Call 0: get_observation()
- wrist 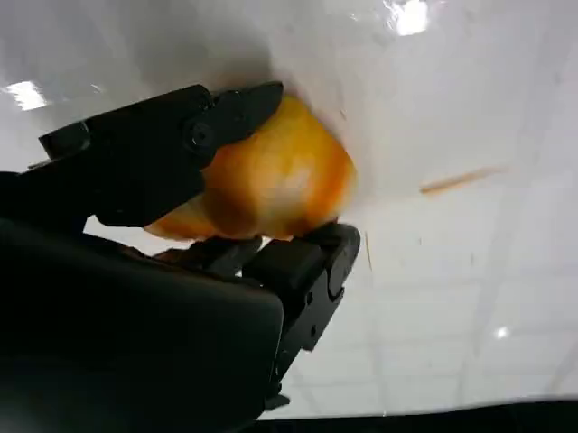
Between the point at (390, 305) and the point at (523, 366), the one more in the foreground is the point at (390, 305).
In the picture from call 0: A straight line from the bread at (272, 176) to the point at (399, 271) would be 15 centimeters long.
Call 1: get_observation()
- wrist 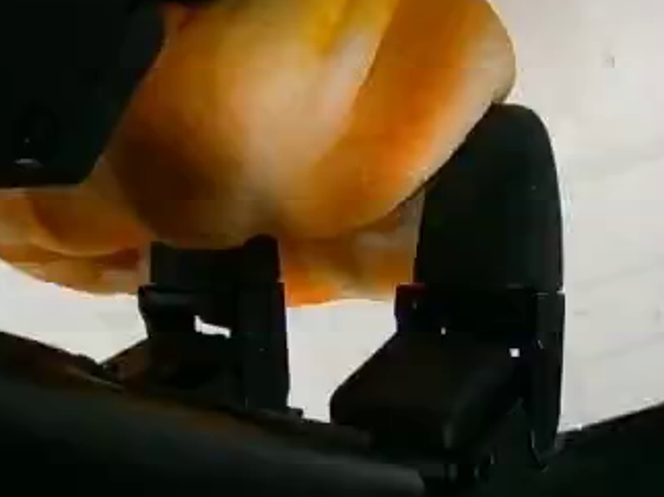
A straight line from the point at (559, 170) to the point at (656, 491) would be 59 centimeters long.
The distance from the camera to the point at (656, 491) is 73 centimeters.
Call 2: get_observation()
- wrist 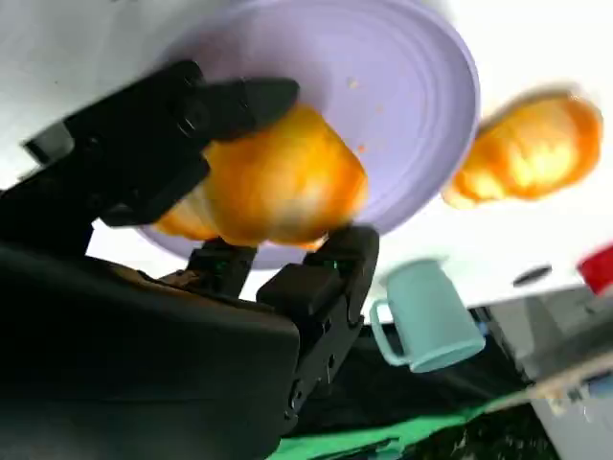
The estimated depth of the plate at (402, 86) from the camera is 20 centimeters.
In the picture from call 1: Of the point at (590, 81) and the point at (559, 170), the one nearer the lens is the point at (590, 81).
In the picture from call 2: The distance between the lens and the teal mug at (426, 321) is 36 centimeters.
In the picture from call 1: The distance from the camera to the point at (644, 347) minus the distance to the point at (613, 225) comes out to 11 centimeters.
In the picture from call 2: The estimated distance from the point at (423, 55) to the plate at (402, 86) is 2 centimeters.
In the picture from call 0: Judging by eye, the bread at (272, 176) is 12 centimeters from the camera.
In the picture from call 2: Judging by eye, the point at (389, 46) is 17 centimeters from the camera.
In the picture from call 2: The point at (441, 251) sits 39 centimeters from the camera.
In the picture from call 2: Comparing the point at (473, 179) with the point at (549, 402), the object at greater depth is the point at (549, 402).
